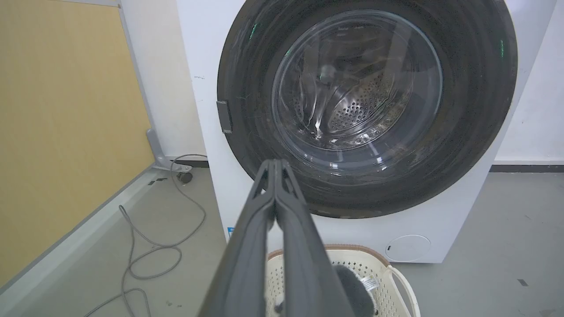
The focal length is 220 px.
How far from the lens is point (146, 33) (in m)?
0.84

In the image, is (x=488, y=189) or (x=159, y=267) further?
(x=488, y=189)

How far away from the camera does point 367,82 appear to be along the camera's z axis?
16.53 inches

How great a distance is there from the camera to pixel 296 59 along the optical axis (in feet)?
1.27

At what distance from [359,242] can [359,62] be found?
44.3cm

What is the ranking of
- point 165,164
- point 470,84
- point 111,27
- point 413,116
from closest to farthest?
point 470,84, point 413,116, point 111,27, point 165,164

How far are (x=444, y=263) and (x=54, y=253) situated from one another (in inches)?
47.62

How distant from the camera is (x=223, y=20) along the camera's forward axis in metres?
0.35

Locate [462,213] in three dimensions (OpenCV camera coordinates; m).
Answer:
(0.427, 0.142, 0.489)

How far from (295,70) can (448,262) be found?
0.70 metres

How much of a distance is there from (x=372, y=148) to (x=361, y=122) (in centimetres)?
6.5

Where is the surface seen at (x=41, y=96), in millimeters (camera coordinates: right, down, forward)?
(-686, -162, 583)

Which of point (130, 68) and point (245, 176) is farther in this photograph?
point (130, 68)

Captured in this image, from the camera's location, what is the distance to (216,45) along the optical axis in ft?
1.22

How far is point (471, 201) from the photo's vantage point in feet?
1.55

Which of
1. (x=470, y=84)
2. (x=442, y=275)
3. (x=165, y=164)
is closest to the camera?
(x=470, y=84)

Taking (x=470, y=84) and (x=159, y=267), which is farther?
(x=159, y=267)

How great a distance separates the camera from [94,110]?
750 millimetres

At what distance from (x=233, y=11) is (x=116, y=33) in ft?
2.41

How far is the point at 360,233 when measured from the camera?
21.63 inches

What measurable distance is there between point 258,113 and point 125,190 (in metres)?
0.86

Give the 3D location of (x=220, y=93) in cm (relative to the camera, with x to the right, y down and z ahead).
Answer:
(-10.8, -10.5, 38.6)

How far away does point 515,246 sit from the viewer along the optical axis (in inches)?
24.73
